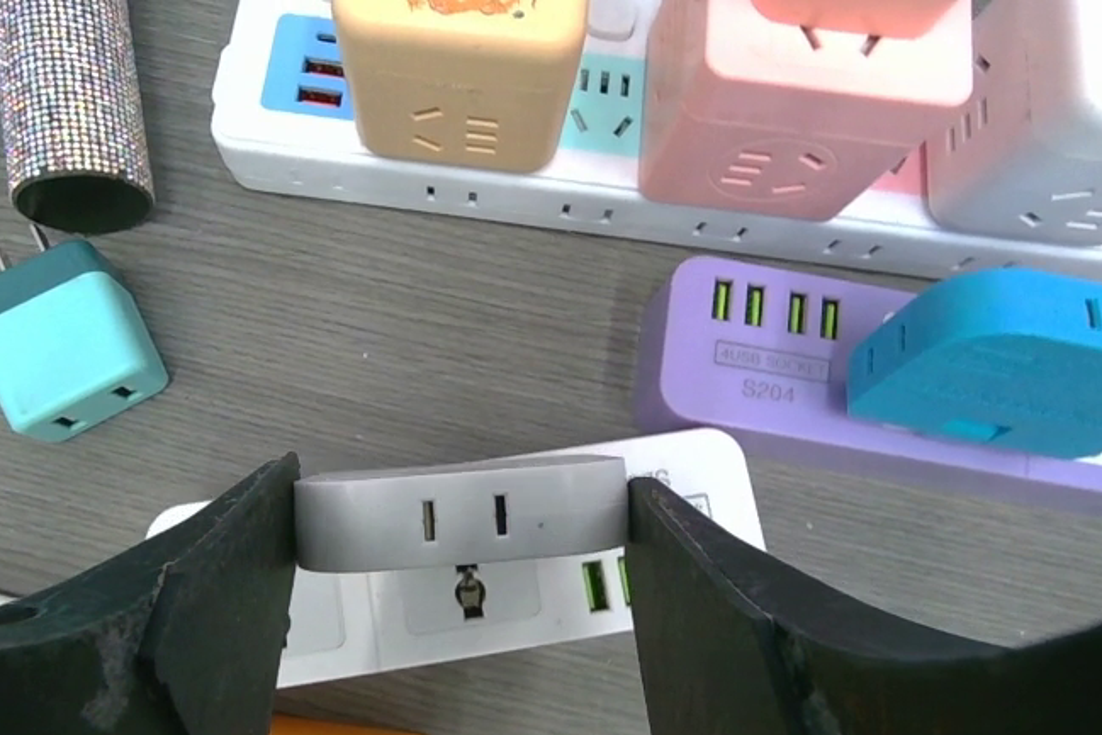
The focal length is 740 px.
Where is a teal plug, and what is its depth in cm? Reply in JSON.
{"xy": [63, 347], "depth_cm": 19.9}
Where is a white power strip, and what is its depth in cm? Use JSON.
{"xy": [377, 620], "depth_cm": 18.3}
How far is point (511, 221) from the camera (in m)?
0.23
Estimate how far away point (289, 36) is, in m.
0.22
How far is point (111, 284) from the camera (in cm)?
20.7
